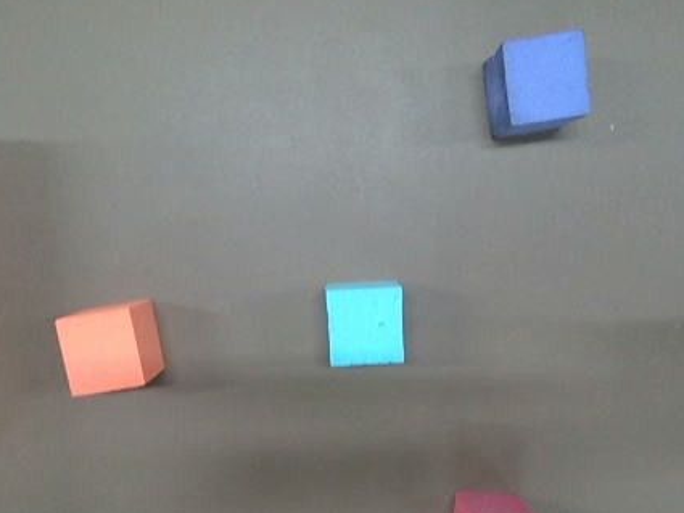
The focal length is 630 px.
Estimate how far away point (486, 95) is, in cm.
49.9
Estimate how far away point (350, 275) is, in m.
0.531
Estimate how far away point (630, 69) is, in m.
0.499
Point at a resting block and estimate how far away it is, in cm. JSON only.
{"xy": [536, 76], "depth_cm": 44.5}
